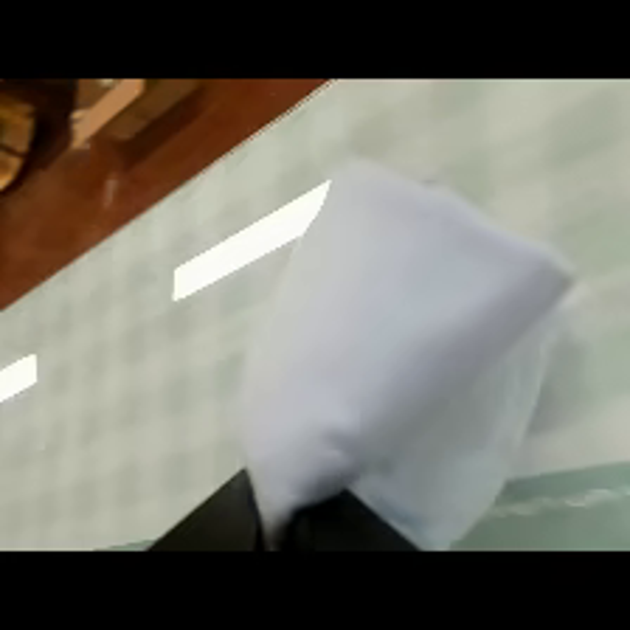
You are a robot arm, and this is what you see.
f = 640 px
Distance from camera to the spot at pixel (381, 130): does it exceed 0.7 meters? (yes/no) No.
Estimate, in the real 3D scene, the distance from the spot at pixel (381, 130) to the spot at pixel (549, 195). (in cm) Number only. 16.1
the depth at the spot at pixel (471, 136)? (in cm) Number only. 45.5
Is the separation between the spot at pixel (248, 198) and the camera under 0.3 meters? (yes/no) No.
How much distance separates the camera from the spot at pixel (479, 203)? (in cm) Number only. 44.1
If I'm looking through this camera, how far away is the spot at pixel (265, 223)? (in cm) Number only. 59.1
